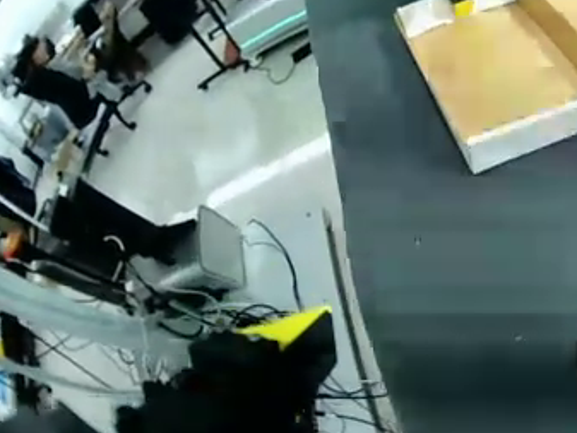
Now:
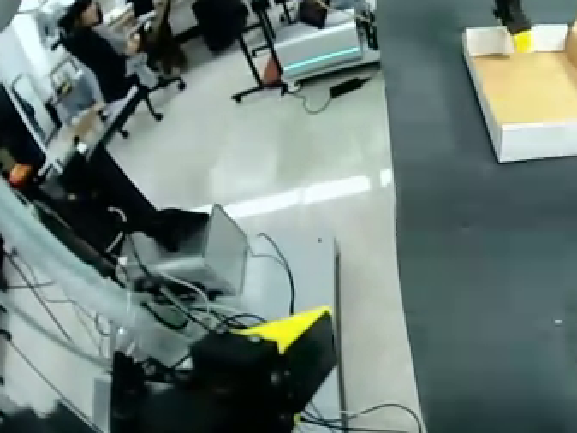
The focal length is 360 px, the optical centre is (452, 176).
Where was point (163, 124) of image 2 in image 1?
[138, 131]
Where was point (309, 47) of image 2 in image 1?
[260, 19]
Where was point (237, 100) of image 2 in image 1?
[203, 88]
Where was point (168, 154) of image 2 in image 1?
[150, 159]
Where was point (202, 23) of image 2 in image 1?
[154, 20]
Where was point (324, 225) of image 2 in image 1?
[311, 190]
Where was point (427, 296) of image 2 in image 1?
[393, 321]
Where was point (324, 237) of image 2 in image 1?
[312, 209]
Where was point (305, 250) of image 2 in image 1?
[297, 228]
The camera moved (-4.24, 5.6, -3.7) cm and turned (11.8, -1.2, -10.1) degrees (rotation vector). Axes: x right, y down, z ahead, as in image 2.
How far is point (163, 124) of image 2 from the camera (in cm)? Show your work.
In image 1: (138, 131)
Lens distortion: too large to triangulate
Estimated depth ≈ 179.0 cm
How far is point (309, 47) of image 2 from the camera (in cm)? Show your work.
In image 1: (260, 19)
Lens distortion: too large to triangulate
Estimated depth ≈ 160.2 cm
